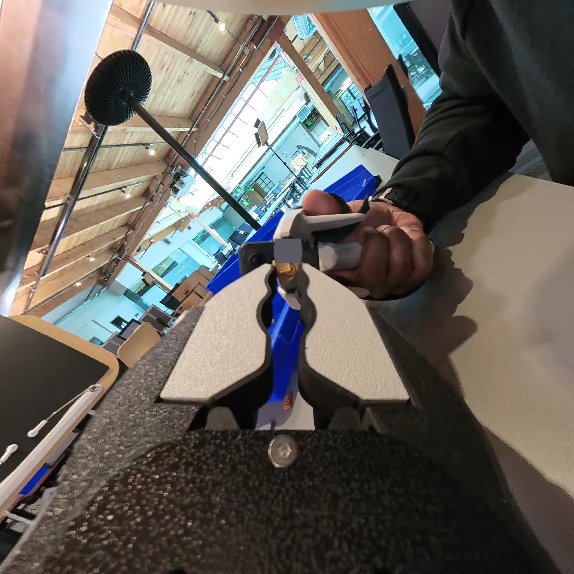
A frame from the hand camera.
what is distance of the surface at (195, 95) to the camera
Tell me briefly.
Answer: Depth: 487.1 cm.
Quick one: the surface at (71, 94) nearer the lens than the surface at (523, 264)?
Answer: No
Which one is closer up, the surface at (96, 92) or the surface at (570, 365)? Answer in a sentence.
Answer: The surface at (570, 365) is closest.
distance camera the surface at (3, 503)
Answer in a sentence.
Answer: I'd say 32.5 cm.
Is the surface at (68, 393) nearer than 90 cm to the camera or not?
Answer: Yes
